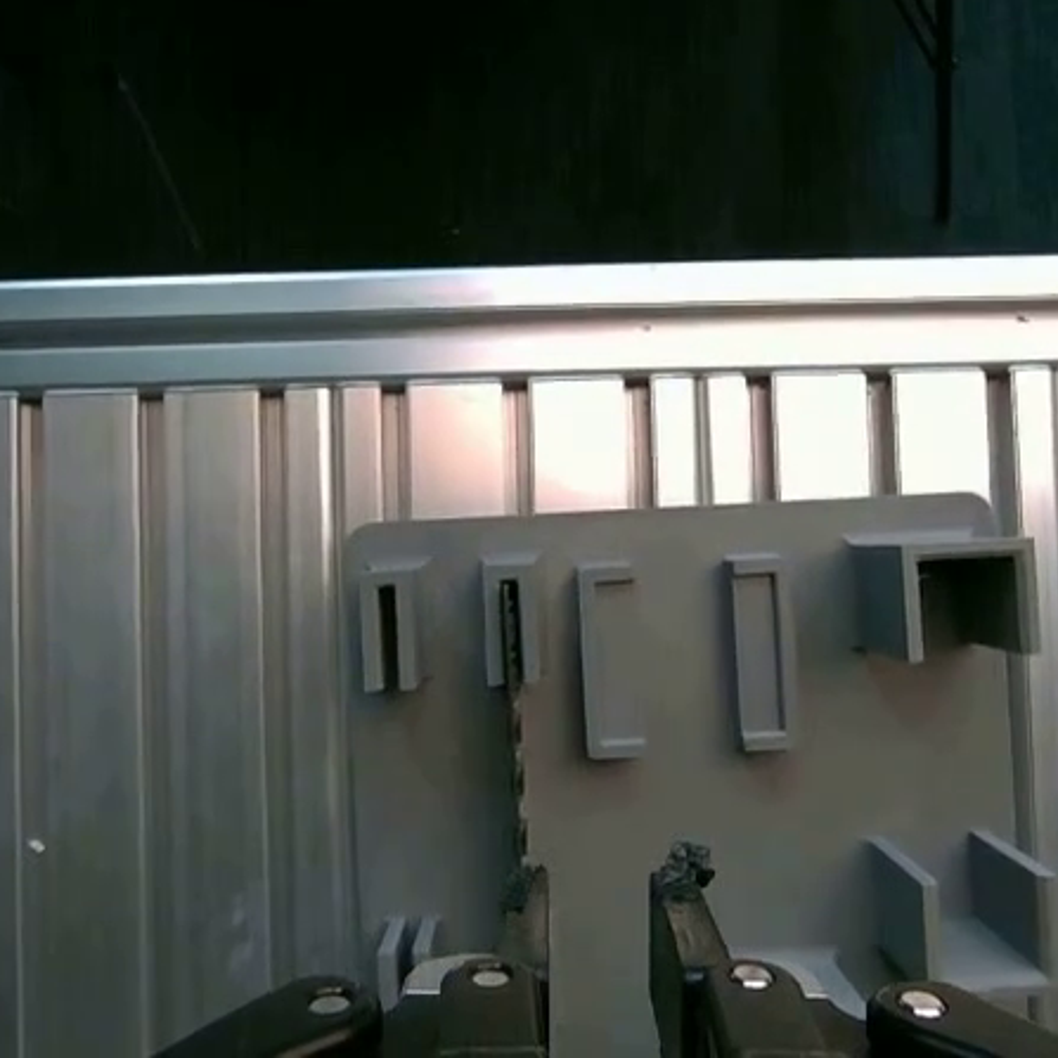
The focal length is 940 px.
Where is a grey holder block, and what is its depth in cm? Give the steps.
Location: (905, 590)
Opposite edges: (858, 600), (1036, 590)
Apparent size = √((1036 - 858)² + (600 - 590)²) = 178 px
Physical size ≈ 4.9 cm
Depth = focal length · physical size / apparent size = 940 · 4.9 / 178 = 25.9 cm
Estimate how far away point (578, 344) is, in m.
0.307
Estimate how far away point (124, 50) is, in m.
1.124
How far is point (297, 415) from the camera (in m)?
0.306
